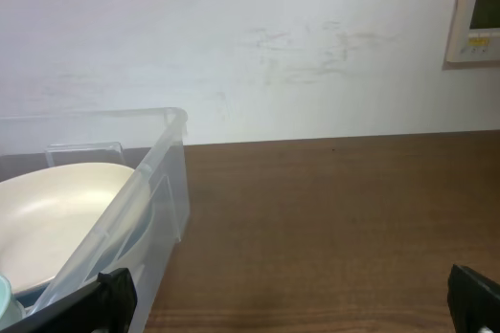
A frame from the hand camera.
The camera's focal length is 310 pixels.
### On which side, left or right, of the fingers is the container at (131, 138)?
Left.

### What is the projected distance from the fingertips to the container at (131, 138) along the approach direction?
0.306 metres.

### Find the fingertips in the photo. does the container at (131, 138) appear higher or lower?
Higher.

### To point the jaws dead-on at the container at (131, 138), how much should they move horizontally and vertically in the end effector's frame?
Left by 0.197 metres; down by 0.055 metres.

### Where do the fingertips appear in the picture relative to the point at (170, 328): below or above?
Above.

